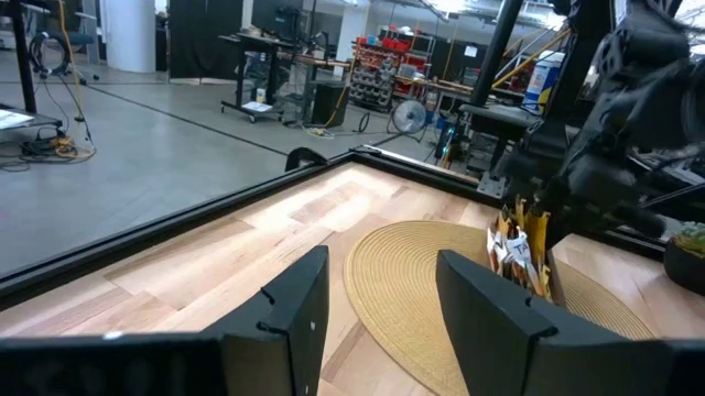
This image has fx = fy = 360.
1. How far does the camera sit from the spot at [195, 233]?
38.5 cm
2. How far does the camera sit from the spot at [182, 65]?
381.4 cm
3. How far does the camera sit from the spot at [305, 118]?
357.4 cm
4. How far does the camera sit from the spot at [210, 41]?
376.9 cm
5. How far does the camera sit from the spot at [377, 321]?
30.8 cm
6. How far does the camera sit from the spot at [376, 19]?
408.3 cm
